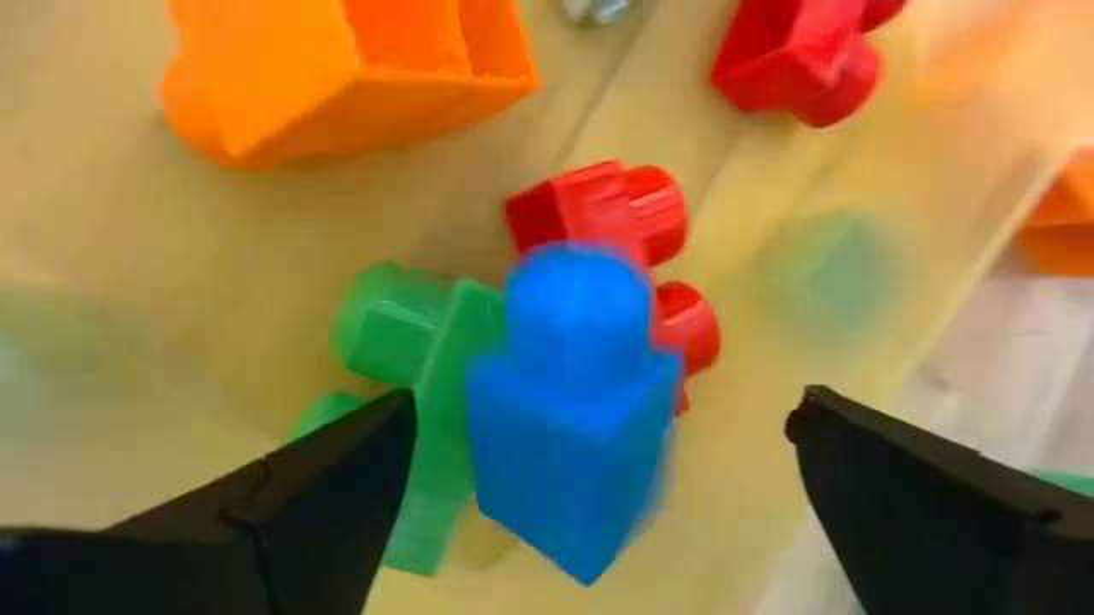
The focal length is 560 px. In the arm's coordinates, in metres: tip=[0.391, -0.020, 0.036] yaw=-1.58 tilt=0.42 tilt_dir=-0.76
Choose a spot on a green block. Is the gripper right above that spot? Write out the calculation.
Green block: pixel (419, 322)
Where the gripper would land: (602, 409)
Error right in the image ≈ -0.034 m
Error up in the image ≈ 0.017 m
Image right, in the arm's axes = (cos(yaw), sin(yaw)) = (cos(-1.58), sin(-1.58)) = (-0.009, -1.000)
Image up, in the arm's axes = (-sin(yaw), cos(yaw)) = (1.000, -0.009)
Move = error right * image right + error up * image up = -0.034 * (-0.009, -1.000) + 0.017 * (1.000, -0.009) = (0.017, 0.034) m
Target = tip + move = (0.391, -0.020) + (0.017, 0.034) = (0.408, 0.014) m
Length of the move = sqrt(0.017^2 + 0.034^2) = 0.038 m
Lined up (within 0.02 m)? 0.038 >= 0.02, so no
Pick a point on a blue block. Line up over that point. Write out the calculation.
Blue block: pixel (571, 393)
Where the gripper would land: (602, 409)
Error right in the image ≈ -0.010 m
Error up in the image ≈ 0.006 m
Image right, in the arm's axes = (cos(yaw), sin(yaw)) = (cos(-1.58), sin(-1.58)) = (-0.009, -1.000)
Image up, in the arm's axes = (-sin(yaw), cos(yaw)) = (1.000, -0.009)
Move = error right * image right + error up * image up = -0.010 * (-0.009, -1.000) + 0.006 * (1.000, -0.009) = (0.006, 0.010) m
Target = tip + move = (0.391, -0.020) + (0.006, 0.010) = (0.397, -0.010) m
Length of the move = sqrt(0.006^2 + 0.010^2) = 0.012 m
Lined up before the move (within 0.02 m)? 0.012 < 0.02, so yes
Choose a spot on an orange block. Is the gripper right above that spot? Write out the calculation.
Orange block: pixel (305, 77)
Where the gripper would land: (602, 409)
Error right in the image ≈ -0.053 m
Error up in the image ≈ 0.059 m
Image right, in the arm's axes = (cos(yaw), sin(yaw)) = (cos(-1.58), sin(-1.58)) = (-0.009, -1.000)
Image up, in the arm's axes = (-sin(yaw), cos(yaw)) = (1.000, -0.009)
Move = error right * image right + error up * image up = -0.053 * (-0.009, -1.000) + 0.059 * (1.000, -0.009) = (0.059, 0.052) m
Target = tip + move = (0.391, -0.020) + (0.059, 0.052) = (0.450, 0.032) m
Length of the move = sqrt(0.059^2 + 0.052^2) = 0.079 m
Lined up (within 0.02 m)? 0.079 >= 0.02, so no
